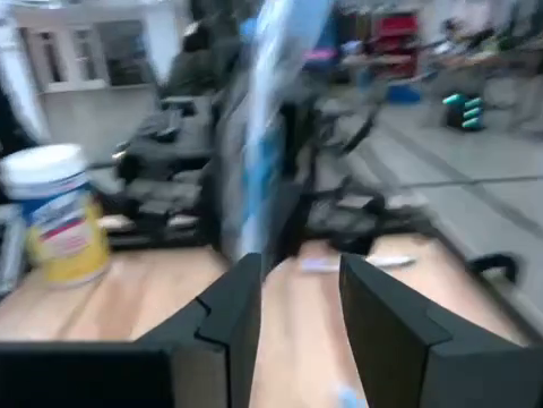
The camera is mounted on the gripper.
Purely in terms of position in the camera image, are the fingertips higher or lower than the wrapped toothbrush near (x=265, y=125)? lower
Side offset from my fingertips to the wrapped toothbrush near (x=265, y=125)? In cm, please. left by 1.1
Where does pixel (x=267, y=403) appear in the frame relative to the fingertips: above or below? below
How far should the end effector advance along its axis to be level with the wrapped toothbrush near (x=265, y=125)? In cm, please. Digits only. 14.4
